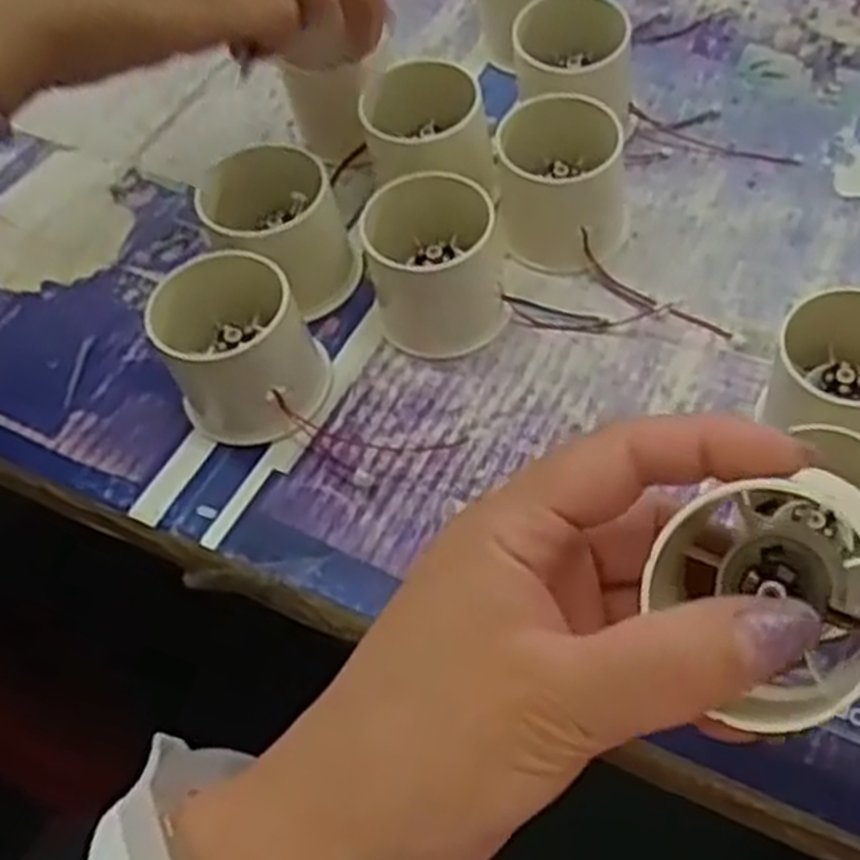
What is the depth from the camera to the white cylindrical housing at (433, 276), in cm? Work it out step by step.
Edges: (433, 171), (433, 359)
Physical span parallel to the image plane ≈ 7.4 cm
Apparent span = 359 − 171 = 188 px
Focal length ≈ 1030 px
Distance = focal length × physical span / apparent span = 1030 × 7.4 / 188 = 40.5 cm
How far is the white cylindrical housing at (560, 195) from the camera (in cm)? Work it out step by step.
Edges: (561, 93), (561, 275)
Physical span parallel to the image plane ≈ 7.6 cm
Apparent span = 275 − 93 = 182 px
Distance = focal length × physical span / apparent span = 1030 × 7.6 / 182 = 43.0 cm
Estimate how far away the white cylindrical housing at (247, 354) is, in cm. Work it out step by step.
Edges: (190, 259), (286, 434)
Physical span parallel to the image plane ≈ 7.5 cm
Apparent span = √((286 − 190)² + (434 − 259)²) = 200 px
Distance = focal length × physical span / apparent span = 1030 × 7.5 / 200 = 38.6 cm
